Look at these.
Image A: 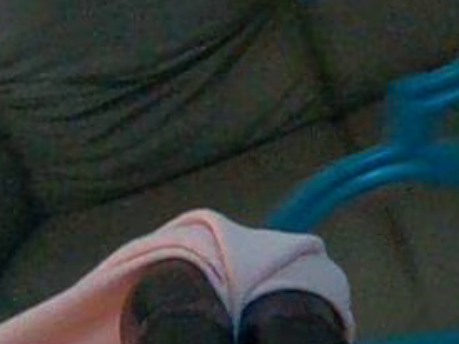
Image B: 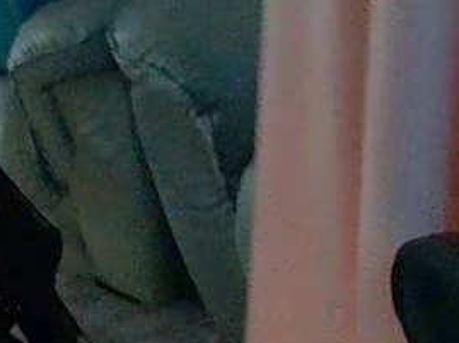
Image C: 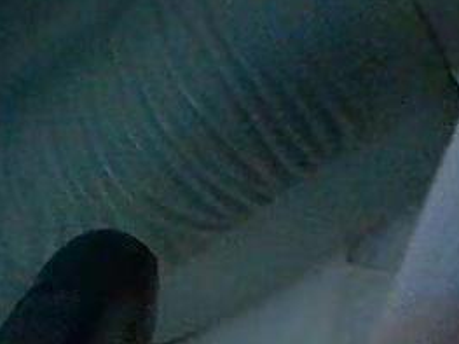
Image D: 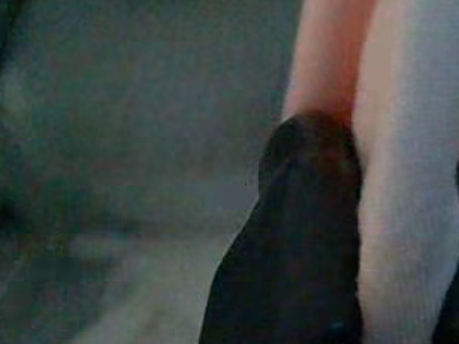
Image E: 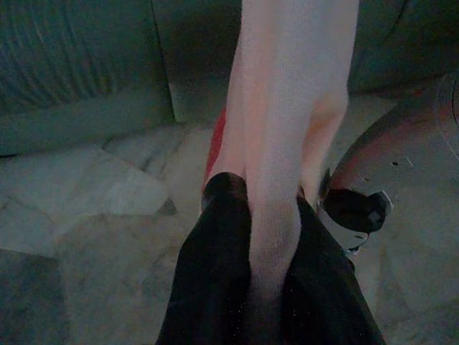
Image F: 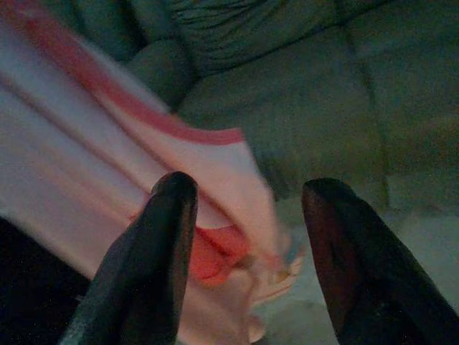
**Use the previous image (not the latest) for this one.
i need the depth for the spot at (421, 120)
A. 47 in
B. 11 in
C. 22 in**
B. 11 in

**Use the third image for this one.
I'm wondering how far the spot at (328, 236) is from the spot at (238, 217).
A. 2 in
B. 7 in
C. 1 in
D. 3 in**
B. 7 in

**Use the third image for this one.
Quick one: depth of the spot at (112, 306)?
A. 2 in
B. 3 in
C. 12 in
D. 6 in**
B. 3 in

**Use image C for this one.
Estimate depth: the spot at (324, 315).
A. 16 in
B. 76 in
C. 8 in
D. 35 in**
D. 35 in

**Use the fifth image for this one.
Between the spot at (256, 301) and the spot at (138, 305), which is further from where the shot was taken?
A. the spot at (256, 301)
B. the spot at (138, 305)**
B. the spot at (138, 305)

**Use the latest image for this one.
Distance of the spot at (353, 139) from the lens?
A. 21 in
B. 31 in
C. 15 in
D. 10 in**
A. 21 in

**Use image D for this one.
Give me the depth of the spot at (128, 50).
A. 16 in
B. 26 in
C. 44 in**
B. 26 in

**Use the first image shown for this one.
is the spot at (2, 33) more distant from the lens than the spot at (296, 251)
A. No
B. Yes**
B. Yes

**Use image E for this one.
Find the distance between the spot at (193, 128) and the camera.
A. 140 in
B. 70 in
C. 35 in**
C. 35 in

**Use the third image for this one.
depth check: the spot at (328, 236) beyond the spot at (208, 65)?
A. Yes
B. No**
A. Yes

